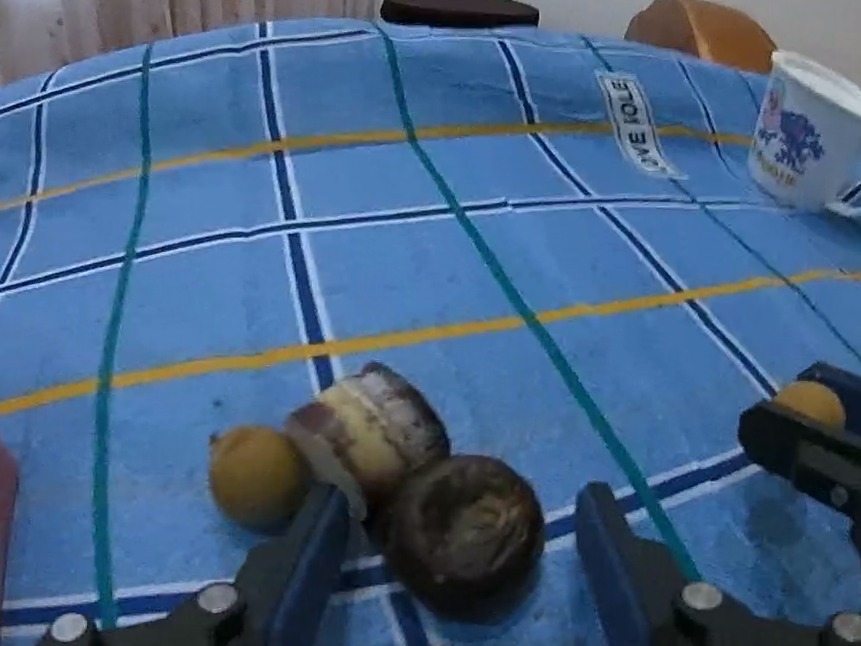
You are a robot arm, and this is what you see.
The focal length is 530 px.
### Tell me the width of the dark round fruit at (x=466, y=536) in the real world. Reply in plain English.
Measured across, the dark round fruit at (x=466, y=536) comes to 3.7 cm.

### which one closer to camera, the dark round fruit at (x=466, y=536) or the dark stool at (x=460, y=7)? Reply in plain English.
Of the dark round fruit at (x=466, y=536) and the dark stool at (x=460, y=7), the lower depth value goes to the dark round fruit.

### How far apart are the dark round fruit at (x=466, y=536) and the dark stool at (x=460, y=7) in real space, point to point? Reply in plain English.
In the real scene, the dark round fruit at (x=466, y=536) and the dark stool at (x=460, y=7) are separated by 200.1 cm, point to point.

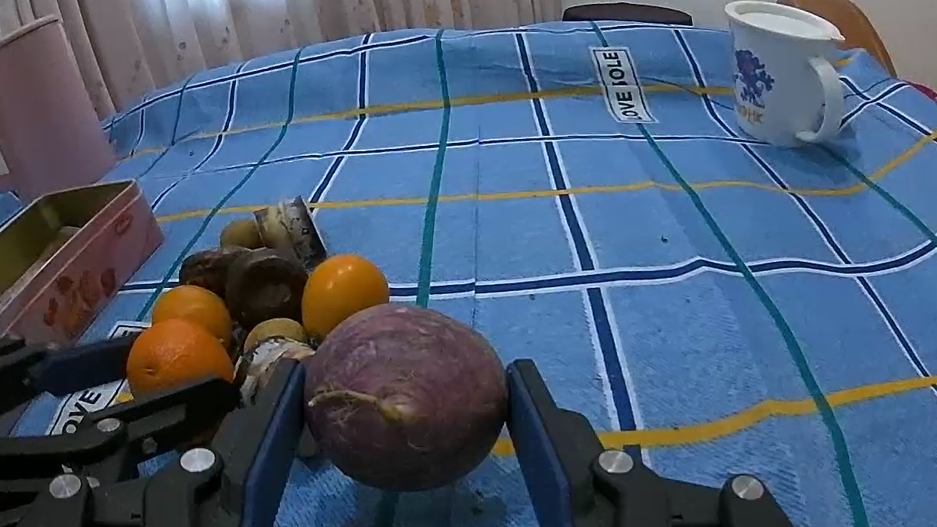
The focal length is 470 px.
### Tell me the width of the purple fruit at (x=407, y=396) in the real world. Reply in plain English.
Measured across, the purple fruit at (x=407, y=396) comes to 4.6 cm.

